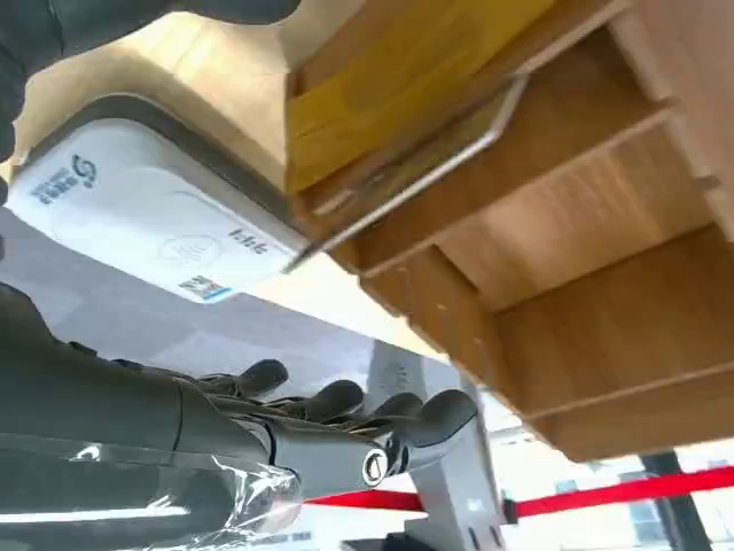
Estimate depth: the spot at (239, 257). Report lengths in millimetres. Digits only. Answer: 252
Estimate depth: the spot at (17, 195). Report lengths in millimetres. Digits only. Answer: 201
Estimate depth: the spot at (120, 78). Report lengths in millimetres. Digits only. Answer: 183
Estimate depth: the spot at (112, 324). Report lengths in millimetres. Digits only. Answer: 1967
